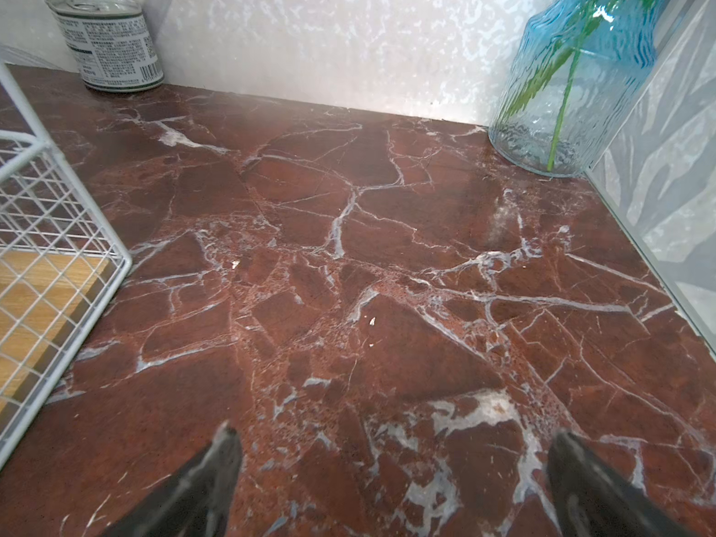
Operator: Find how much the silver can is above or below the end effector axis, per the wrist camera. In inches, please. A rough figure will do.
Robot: up by 6 inches
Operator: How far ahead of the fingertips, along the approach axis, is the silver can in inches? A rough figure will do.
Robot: ~11 inches
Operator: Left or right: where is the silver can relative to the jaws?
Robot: left
